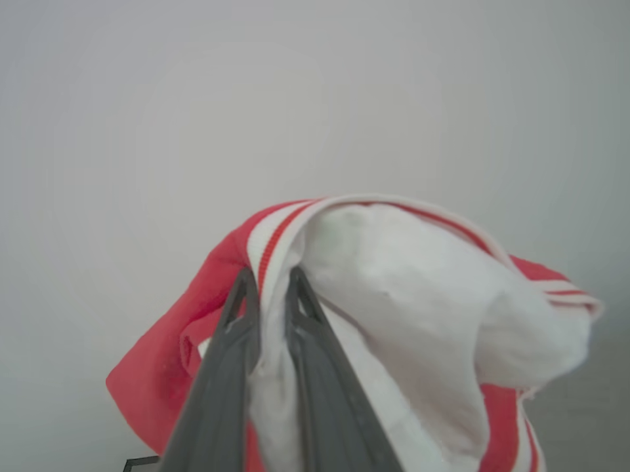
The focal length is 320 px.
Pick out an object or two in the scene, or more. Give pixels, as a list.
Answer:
- garment (417, 295)

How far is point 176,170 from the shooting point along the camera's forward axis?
0.41 meters

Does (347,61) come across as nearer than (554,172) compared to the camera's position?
Yes

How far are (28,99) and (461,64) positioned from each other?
1.754ft

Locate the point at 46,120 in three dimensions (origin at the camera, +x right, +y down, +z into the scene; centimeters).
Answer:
(-34.2, -14.8, 36.4)

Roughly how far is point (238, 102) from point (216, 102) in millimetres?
27

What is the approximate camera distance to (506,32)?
39.3cm

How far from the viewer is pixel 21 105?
353mm

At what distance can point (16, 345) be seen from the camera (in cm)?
40.6

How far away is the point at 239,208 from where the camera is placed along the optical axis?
44.0cm

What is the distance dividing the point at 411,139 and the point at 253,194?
21.6cm

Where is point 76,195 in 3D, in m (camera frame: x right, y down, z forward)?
(-0.329, -0.056, 0.406)

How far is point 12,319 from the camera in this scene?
0.40 m

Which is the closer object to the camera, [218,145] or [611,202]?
[218,145]

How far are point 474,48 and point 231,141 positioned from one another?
1.014ft

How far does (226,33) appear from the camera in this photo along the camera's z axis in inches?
13.95

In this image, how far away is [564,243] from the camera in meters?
0.52
